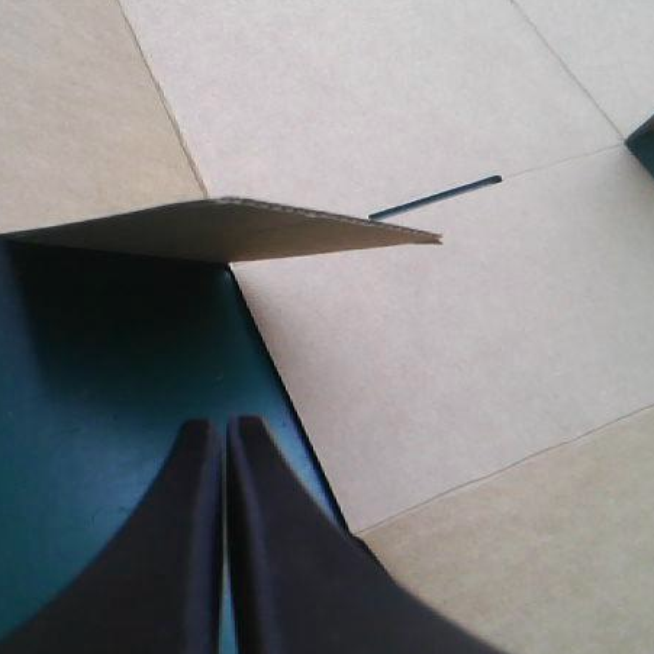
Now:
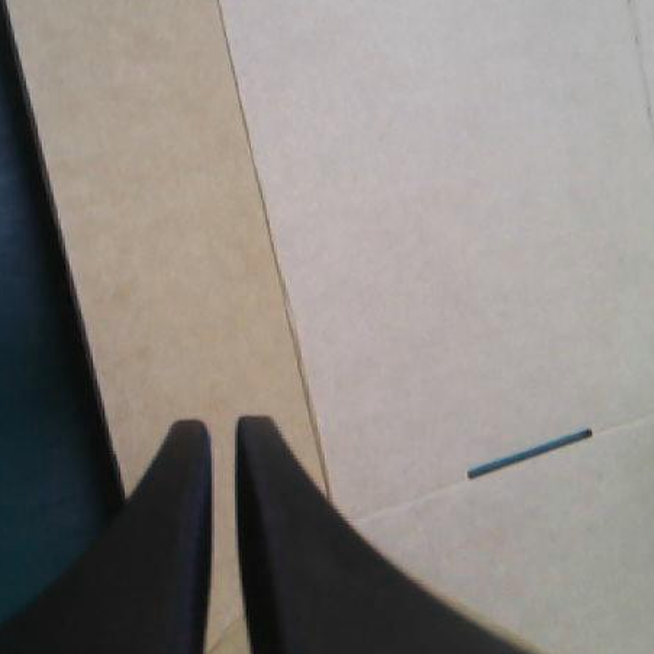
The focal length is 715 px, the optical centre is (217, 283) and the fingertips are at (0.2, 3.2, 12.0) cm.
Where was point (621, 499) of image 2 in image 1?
[558, 232]
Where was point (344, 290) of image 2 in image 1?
[216, 88]
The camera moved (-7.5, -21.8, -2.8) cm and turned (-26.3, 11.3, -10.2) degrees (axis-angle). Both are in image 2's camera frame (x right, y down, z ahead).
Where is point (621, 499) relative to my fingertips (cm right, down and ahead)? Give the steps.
In image 1: (558, 232)
Lens distortion: small
Corrected for the turn = (558, 232) rotated by (26.3, -11.3, 10.2) degrees = (462, -59)
Disparity in y = -59 - 499 = -558 px
Pixels from centre = -59 - 283 = -342 px
Depth = (focal length · move down - pixels from centre · move ahead) / disparity = (715 · (-21.8) - (-342) · (-2.8)) / (-558) = (-15587 - 957.6) / (-558) = -16544.6 / (-558) = 29.6 cm
Right of the camera ≈ 16.4 cm
Down from the camera ≈ 8.9 cm
Offset = (right, down, depth) - fingertips = (16.4, 8.9, 29.6) - (0.2, 3.2, 12.0) = (16.2, 5.7, 17.6) cm
Between the fingers? no
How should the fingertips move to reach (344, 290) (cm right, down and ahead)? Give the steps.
In image 1: (216, 88)
Lens distortion: small
Corrected for the turn = (216, 88) rotated by (26.3, -11.3, 10.2) degrees = (132, -369)
Disparity in y = -369 - 290 = -659 px
Pixels from centre = -369 - 283 = -652 px
Depth = (focal length · move down - pixels from centre · move ahead) / disparity = (715 · (-21.8) - (-652) · (-2.8)) / (-659) = (-15587 - 1825.6) / (-659) = -17412.6 / (-659) = 26.4 cm
Right of the camera = (x - centre x) · depth / focal length = (344 - 217) · 26.4 / 715 = 4.7 cm
Down from the camera = (y - centre y) · depth / focal length = (290 - 283) · 26.4 / 715 = 0.3 cm
Offset = (right, down, depth) - fingertips = (4.7, 0.3, 26.4) - (0.2, 3.2, 12.0) = (4.5, -2.9, 14.4) cm
Between the fingers? no
